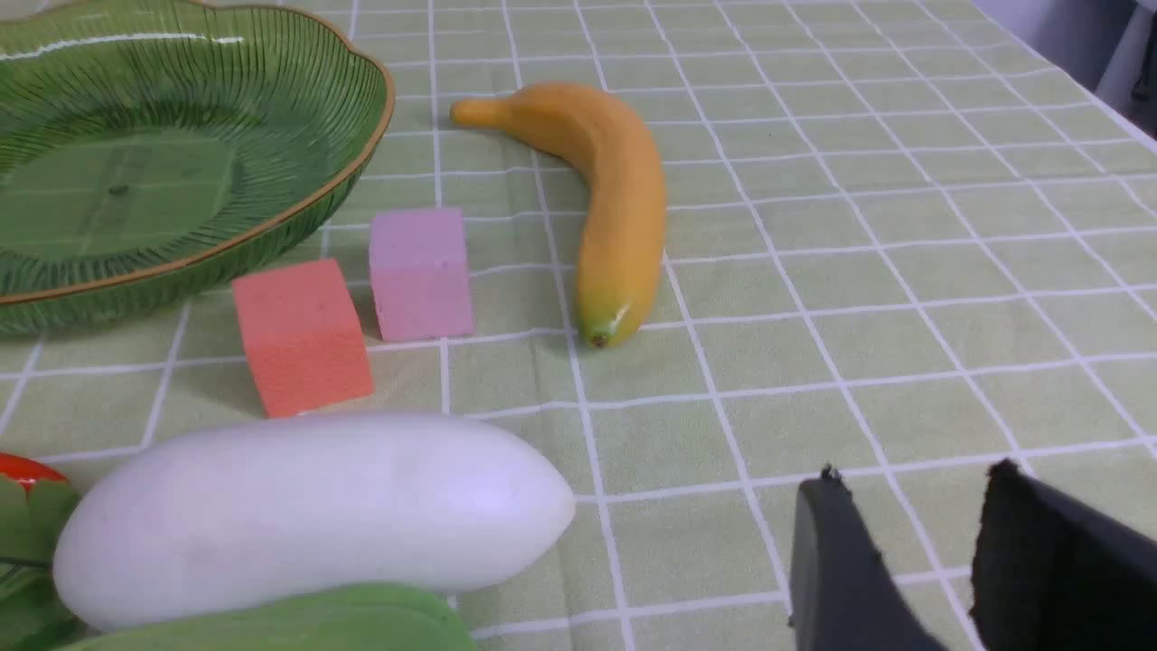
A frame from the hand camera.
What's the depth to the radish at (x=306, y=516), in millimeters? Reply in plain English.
The distance from the camera to the radish at (x=306, y=516) is 197 mm.
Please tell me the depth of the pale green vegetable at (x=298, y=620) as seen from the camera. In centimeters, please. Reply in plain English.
The pale green vegetable at (x=298, y=620) lies at roughly 19.6 cm from the camera.
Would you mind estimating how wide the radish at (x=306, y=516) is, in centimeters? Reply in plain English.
The radish at (x=306, y=516) has a width of 4.5 cm.
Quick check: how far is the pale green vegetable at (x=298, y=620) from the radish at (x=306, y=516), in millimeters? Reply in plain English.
The actual distance between the pale green vegetable at (x=298, y=620) and the radish at (x=306, y=516) is close to 25 mm.
